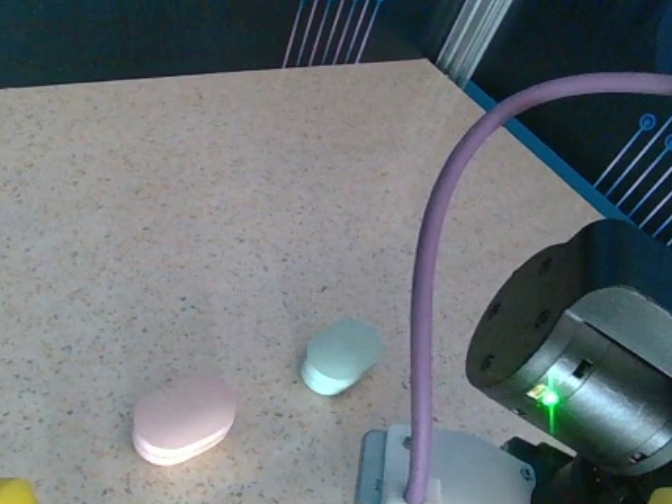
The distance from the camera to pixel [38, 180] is 18 inches.
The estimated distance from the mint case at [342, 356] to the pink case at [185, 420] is 4 inches.
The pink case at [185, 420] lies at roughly 13 inches from the camera.
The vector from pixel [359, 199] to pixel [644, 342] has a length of 16 inches.
